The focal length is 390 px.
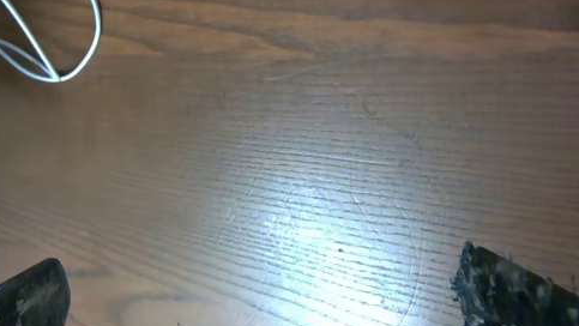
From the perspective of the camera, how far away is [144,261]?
299 millimetres

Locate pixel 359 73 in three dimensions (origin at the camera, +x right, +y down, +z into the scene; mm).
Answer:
(37, -48, 214)

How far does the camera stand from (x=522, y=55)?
0.619 feet

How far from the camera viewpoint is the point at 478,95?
0.20 meters

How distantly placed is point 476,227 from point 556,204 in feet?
0.12

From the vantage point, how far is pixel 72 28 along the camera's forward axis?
10.64 inches

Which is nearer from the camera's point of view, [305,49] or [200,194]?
[305,49]

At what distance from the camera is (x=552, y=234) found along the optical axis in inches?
7.98

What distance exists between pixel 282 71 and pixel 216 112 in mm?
52

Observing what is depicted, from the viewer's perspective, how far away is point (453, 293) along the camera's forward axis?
22.5 cm

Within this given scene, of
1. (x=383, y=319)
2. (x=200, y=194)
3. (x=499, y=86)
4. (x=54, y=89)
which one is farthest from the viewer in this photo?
(x=54, y=89)

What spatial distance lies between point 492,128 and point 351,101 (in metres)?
0.07

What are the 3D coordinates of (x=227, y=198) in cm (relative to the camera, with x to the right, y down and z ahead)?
(-4.2, 2.4, 26.0)

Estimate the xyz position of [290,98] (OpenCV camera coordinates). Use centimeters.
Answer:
(0.0, -3.8, 23.0)

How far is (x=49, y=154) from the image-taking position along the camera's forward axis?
30.9cm

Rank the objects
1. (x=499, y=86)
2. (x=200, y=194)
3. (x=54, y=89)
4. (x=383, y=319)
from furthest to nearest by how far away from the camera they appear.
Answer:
(x=54, y=89), (x=200, y=194), (x=383, y=319), (x=499, y=86)

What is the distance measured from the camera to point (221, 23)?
0.762 feet

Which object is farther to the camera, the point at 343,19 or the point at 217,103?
the point at 217,103

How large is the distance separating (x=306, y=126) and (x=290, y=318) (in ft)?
0.43

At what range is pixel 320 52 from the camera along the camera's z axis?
21.7 centimetres

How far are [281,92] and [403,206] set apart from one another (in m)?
0.10

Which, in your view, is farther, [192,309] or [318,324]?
[192,309]

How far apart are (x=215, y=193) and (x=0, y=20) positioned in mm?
235
